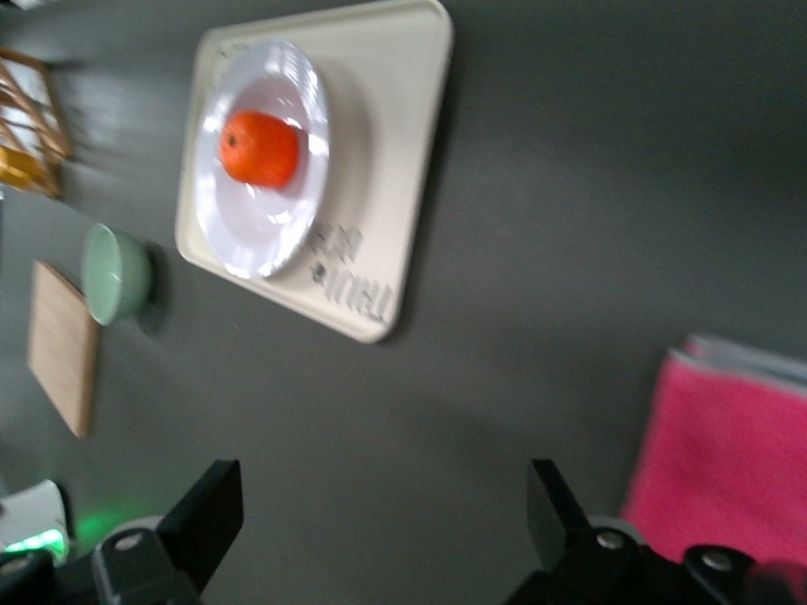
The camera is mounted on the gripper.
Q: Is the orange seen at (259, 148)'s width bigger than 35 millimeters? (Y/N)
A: Y.
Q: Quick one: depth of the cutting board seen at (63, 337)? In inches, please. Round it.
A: It's about 36 inches away.
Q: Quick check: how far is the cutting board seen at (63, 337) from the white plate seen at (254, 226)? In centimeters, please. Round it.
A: They're about 65 centimeters apart.
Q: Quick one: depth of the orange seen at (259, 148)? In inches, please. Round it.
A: 17 inches, roughly.
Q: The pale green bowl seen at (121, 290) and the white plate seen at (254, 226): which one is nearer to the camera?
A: The white plate is closest.
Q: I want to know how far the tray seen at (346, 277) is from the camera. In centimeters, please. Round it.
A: Around 43 centimeters.
